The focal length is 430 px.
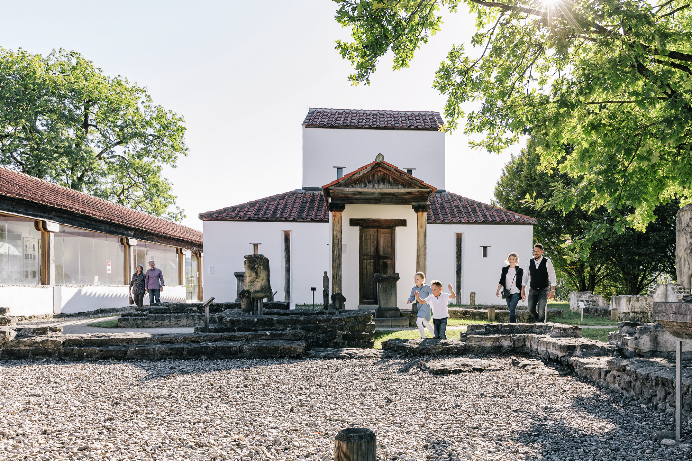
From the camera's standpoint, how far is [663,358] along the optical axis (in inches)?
214

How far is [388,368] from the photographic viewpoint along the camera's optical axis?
21.1 ft

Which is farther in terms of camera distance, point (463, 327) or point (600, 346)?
point (463, 327)

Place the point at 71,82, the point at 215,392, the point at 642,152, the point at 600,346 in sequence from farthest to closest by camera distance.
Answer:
the point at 71,82
the point at 642,152
the point at 600,346
the point at 215,392

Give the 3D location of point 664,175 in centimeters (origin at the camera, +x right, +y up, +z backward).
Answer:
(663, 114, -890)

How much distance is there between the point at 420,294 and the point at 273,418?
5.45 m

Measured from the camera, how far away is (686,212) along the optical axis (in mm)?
4637

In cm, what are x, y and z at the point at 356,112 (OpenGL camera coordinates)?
(59, 645, -2330)

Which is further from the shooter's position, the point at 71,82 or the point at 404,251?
the point at 71,82

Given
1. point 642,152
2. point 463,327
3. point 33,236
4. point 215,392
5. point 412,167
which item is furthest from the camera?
point 412,167

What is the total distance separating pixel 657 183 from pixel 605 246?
17100 millimetres

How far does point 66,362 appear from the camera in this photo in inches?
275

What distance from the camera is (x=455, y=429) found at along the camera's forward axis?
3824 millimetres

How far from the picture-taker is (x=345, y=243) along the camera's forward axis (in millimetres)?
14578

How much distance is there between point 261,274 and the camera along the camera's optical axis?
9492mm

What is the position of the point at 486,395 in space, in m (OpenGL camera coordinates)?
(1.62, -1.90, -4.92)

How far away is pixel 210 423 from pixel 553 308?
14.6 metres

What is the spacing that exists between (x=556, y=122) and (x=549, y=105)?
29.2 inches

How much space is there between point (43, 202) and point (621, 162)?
50.9 ft

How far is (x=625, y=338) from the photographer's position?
19.9 feet

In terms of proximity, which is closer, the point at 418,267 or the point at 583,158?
the point at 583,158

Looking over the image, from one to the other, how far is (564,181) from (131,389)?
987 inches

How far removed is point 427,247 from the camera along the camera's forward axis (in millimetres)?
18469
